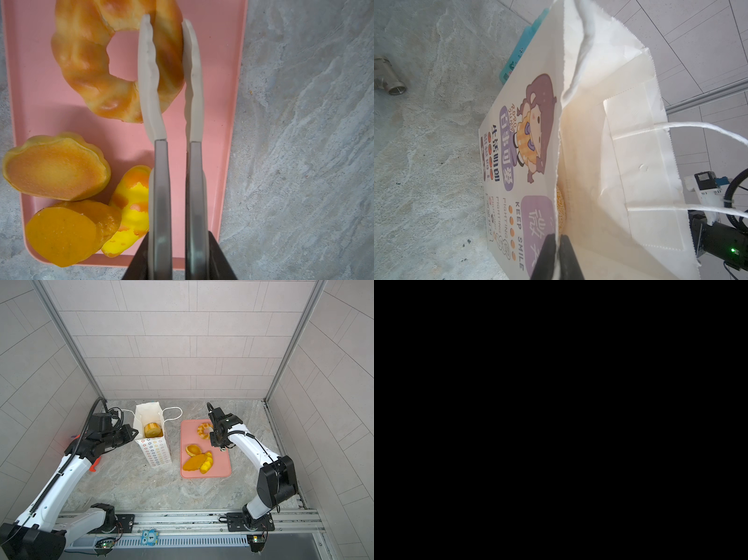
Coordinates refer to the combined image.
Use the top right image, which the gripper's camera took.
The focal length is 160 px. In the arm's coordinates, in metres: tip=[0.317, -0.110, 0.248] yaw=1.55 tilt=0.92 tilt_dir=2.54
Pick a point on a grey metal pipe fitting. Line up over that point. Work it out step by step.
Grey metal pipe fitting: pixel (383, 74)
Spot straight below the gripper: (533, 232)
Offset right in the image ~ -0.147 m
Offset up in the image ~ 0.185 m
Image right, in the arm's axes = (cos(yaw), sin(yaw)) = (cos(1.55), sin(1.55)) = (0.021, 1.000)
Image up, in the arm's axes = (-sin(yaw), cos(yaw)) = (-1.000, 0.021)
Move = offset right * image right + offset up * image up = -0.147 * (0.021, 1.000) + 0.185 * (-1.000, 0.021) = (-0.188, -0.143) m
Goal = tip + move = (0.317, -0.110) + (-0.188, -0.143) = (0.129, -0.253) m
Length of the move = sqrt((-0.188)**2 + (-0.143)**2) = 0.236 m
Lined up before the move (within 0.02 m)? 0.236 >= 0.02, so no
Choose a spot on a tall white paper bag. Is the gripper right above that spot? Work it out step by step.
Tall white paper bag: pixel (618, 160)
Spot straight below the gripper: (533, 232)
Offset right in the image ~ 0.134 m
Offset up in the image ~ 0.067 m
Image right, in the arm's axes = (cos(yaw), sin(yaw)) = (cos(1.55), sin(1.55)) = (0.021, 1.000)
Image up, in the arm's axes = (-sin(yaw), cos(yaw)) = (-1.000, 0.021)
Move = offset right * image right + offset up * image up = 0.134 * (0.021, 1.000) + 0.067 * (-1.000, 0.021) = (-0.064, 0.135) m
Goal = tip + move = (0.317, -0.110) + (-0.064, 0.135) = (0.253, 0.025) m
Length of the move = sqrt((-0.064)**2 + 0.135**2) = 0.149 m
Lined up (within 0.02 m)? 0.149 >= 0.02, so no
